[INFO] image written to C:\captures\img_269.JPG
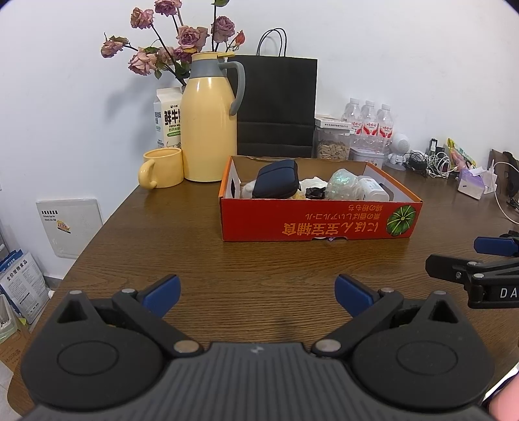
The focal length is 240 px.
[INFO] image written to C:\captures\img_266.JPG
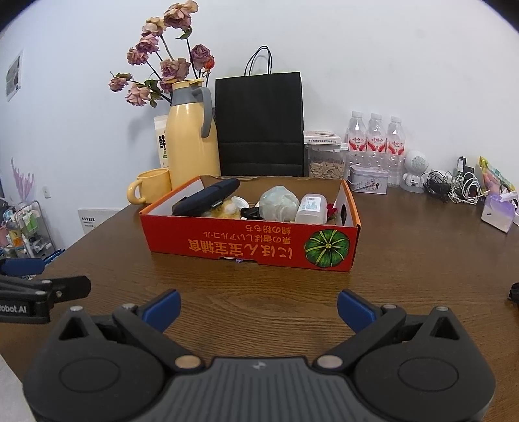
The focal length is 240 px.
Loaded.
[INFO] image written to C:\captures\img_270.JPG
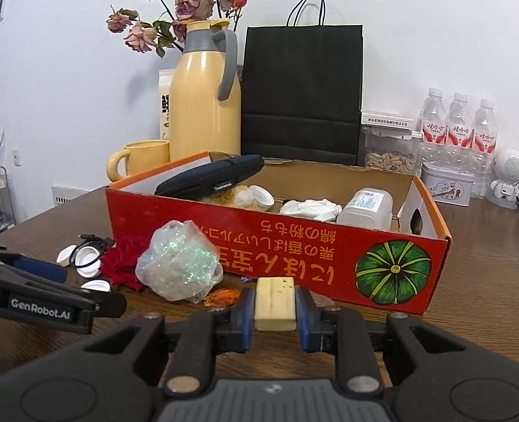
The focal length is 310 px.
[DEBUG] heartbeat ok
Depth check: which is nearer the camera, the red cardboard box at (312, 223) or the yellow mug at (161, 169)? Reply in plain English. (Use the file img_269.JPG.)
Between the red cardboard box at (312, 223) and the yellow mug at (161, 169), the one more in the foreground is the red cardboard box.

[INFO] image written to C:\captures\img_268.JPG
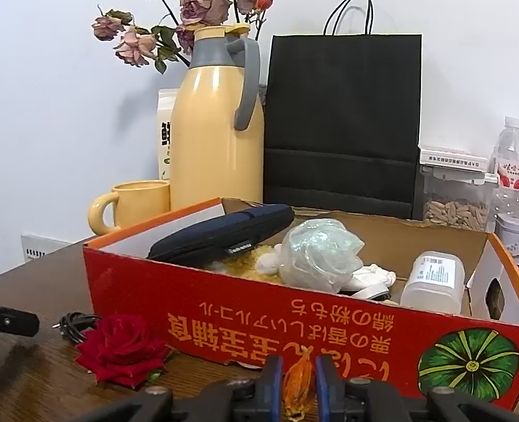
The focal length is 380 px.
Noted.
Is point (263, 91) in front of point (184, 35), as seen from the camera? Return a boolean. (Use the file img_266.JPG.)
false

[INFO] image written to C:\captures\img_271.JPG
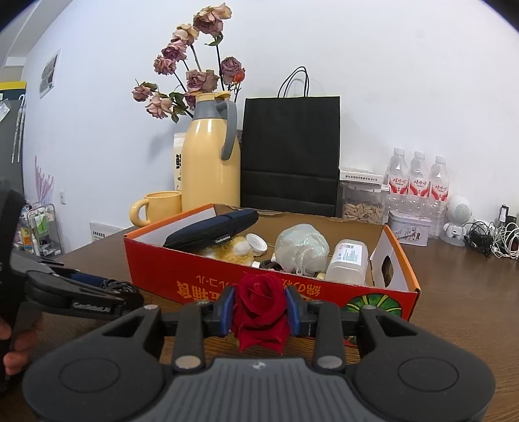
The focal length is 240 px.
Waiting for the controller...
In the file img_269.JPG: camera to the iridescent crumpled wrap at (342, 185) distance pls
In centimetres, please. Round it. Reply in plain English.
Judging by eye, the iridescent crumpled wrap at (342, 185) is 39 cm from the camera.

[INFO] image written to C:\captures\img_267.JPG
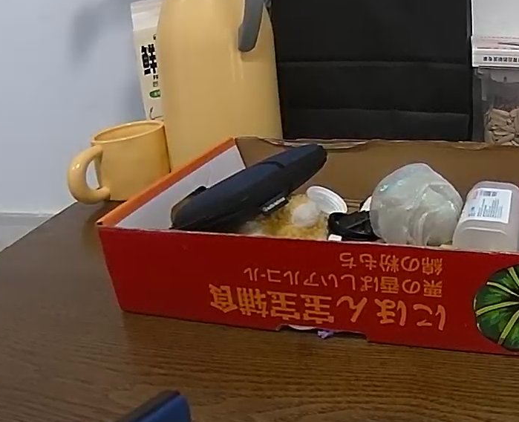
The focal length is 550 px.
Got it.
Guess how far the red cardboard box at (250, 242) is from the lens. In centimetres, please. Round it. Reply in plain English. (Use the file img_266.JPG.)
The estimated depth of the red cardboard box at (250, 242) from the camera is 33 cm.

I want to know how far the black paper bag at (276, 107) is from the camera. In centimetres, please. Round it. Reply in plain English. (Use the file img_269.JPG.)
The camera is separated from the black paper bag at (276, 107) by 63 cm.

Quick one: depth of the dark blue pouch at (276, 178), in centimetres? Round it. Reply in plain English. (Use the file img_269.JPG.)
The camera sees the dark blue pouch at (276, 178) at a depth of 36 cm.

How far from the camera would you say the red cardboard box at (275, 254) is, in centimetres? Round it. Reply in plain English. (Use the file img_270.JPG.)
The depth of the red cardboard box at (275, 254) is 25 cm.

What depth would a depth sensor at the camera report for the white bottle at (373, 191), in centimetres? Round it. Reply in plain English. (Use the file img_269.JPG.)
The white bottle at (373, 191) has a depth from the camera of 38 cm.

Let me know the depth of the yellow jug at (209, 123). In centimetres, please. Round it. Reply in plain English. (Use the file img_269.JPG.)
Along the camera's viewing axis, the yellow jug at (209, 123) is 51 cm out.

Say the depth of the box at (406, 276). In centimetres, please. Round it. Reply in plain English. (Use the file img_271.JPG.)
The box at (406, 276) is at a depth of 21 cm.

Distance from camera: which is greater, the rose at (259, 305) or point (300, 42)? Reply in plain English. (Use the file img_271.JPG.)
As for the rose at (259, 305) and point (300, 42), the farther away is point (300, 42).

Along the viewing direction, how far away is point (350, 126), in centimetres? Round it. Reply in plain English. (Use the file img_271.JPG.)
The distance between the camera and point (350, 126) comes out to 59 cm.

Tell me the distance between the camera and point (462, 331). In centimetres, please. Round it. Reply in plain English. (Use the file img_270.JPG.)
Point (462, 331) is at a depth of 19 cm.

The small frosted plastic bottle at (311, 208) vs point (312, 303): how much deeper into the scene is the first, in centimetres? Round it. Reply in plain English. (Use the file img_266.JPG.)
The depth offset of the small frosted plastic bottle at (311, 208) relative to point (312, 303) is 8 cm.

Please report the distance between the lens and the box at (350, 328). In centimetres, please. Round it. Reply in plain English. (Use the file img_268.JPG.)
The distance between the camera and the box at (350, 328) comes out to 20 cm.

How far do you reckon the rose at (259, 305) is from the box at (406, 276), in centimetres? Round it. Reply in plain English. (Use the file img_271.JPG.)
From the rose at (259, 305) to the box at (406, 276) it is 17 cm.

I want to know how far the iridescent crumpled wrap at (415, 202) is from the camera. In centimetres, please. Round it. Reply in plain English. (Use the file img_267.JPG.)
The distance between the camera and the iridescent crumpled wrap at (415, 202) comes out to 35 cm.

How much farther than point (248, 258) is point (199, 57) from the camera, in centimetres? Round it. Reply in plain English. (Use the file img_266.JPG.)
Point (199, 57) is more remote from the camera than point (248, 258) by 15 cm.

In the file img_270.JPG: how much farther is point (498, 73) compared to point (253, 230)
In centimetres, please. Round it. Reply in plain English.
Subtracting the depth of point (253, 230) from that of point (498, 73) gives 25 cm.

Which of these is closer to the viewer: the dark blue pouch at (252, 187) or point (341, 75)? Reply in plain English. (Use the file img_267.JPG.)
Measured from the camera, the closer of the dark blue pouch at (252, 187) and point (341, 75) is the dark blue pouch at (252, 187).

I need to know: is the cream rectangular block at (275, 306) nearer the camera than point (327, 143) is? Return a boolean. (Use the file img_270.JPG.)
true

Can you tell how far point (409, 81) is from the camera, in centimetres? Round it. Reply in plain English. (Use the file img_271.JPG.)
Point (409, 81) is at a depth of 49 cm.

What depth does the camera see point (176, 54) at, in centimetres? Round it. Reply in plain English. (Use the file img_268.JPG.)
The distance between the lens and point (176, 54) is 65 cm.

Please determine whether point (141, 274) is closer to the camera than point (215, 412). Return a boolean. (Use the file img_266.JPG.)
false

